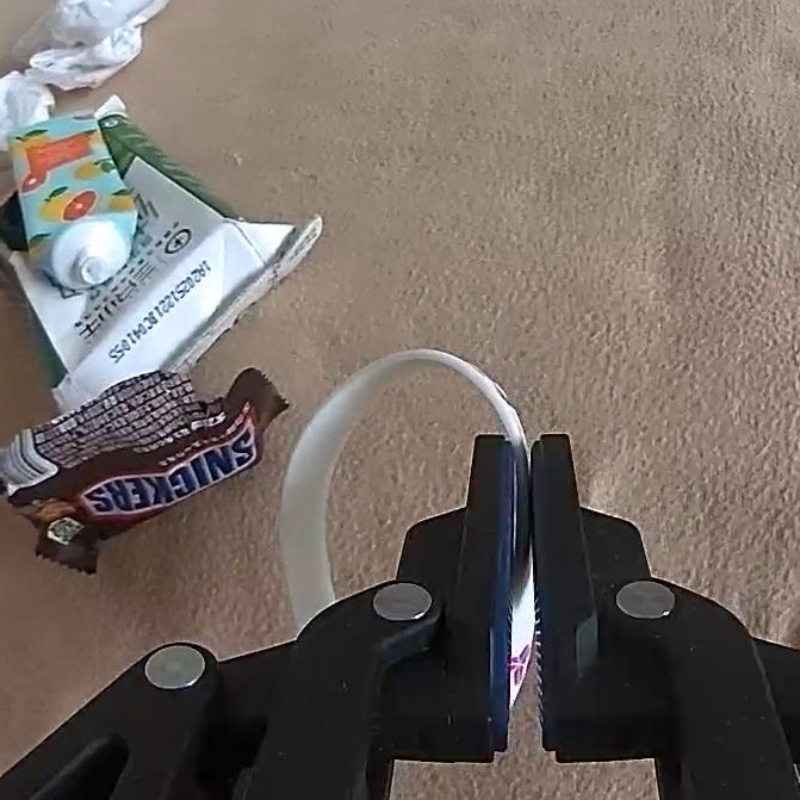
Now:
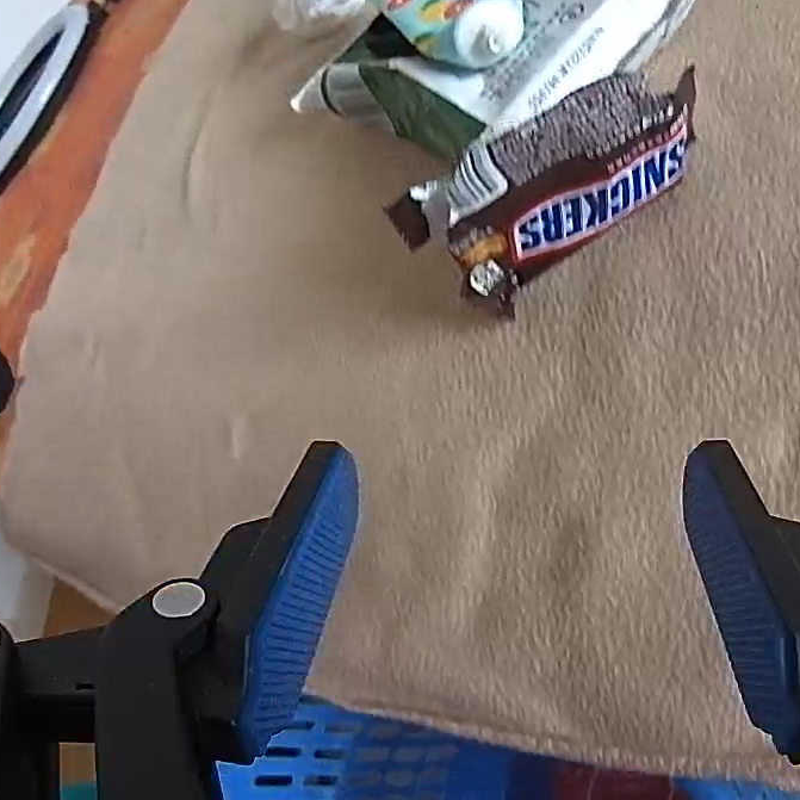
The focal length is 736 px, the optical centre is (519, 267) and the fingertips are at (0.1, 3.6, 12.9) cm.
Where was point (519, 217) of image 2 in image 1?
[82, 489]
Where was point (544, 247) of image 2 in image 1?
[117, 512]
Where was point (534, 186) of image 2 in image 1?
[87, 470]
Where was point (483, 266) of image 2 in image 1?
[59, 521]
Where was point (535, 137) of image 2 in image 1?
[74, 434]
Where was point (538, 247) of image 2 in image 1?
[111, 511]
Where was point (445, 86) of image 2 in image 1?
[46, 305]
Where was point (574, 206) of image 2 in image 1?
[137, 485]
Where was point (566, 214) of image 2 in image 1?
[131, 490]
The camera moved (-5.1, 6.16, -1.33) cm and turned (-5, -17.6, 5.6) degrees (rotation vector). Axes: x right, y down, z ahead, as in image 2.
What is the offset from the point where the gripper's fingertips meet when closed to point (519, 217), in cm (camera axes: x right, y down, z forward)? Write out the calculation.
Match in image 1: (82, 489)
Lens distortion: too large to triangulate
Estimated depth ≈ 19.2 cm
Right of the camera = (x - centre x) · depth / focal length = (519 - 519) · 19.2 / 736 = 0.0 cm
Down from the camera = (y - centre y) · depth / focal length = (217 - 267) · 19.2 / 736 = -1.3 cm
Offset = (right, down, depth) - fingertips = (0.0, -1.3, 19.2) - (0.1, 3.6, 12.9) = (-0.1, -4.9, 6.3) cm
Between the fingers? no
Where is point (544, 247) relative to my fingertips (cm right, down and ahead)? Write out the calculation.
Match in image 1: (117, 512)
Lens distortion: too large to triangulate
Estimated depth ≈ 20.3 cm
Right of the camera = (x - centre x) · depth / focal length = (544 - 519) · 20.3 / 736 = 0.7 cm
Down from the camera = (y - centre y) · depth / focal length = (247 - 267) · 20.3 / 736 = -0.6 cm
Offset = (right, down, depth) - fingertips = (0.7, -0.6, 20.3) - (0.1, 3.6, 12.9) = (0.6, -4.2, 7.4) cm
Between the fingers? no
